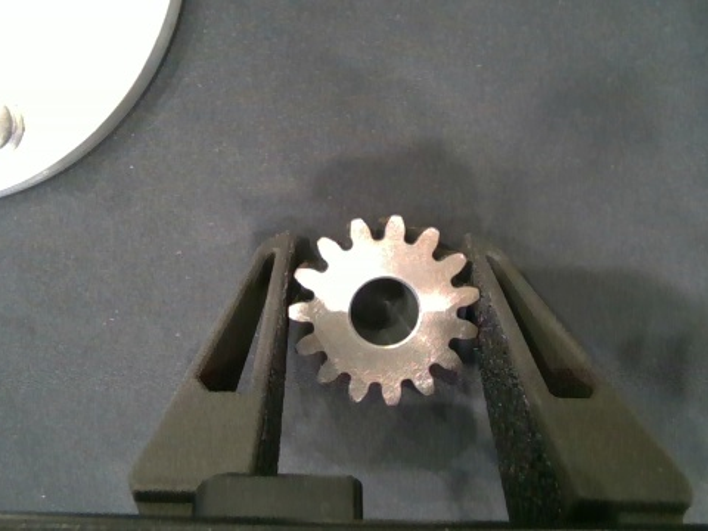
Q: Checking: how far is pixel 121,77 from my camera right now? I need it in mm. Leave out the unit.
A: 115
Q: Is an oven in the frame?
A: No.
Q: Is pixel 292,483 or pixel 424,427 the nearer one?
A: pixel 292,483
